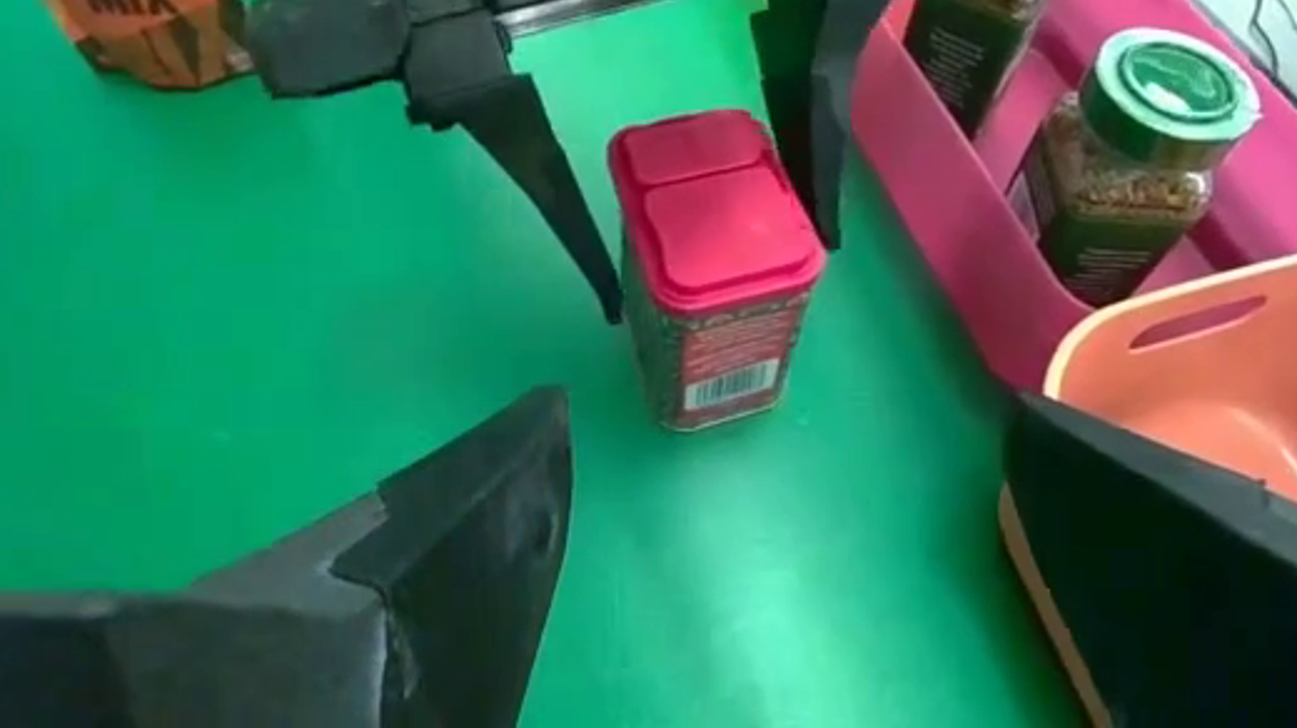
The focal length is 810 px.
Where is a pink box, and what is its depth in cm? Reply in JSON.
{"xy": [712, 297], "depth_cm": 21.1}
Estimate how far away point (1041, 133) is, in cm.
25.9
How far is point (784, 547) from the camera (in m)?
0.255
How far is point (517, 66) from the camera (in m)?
0.364
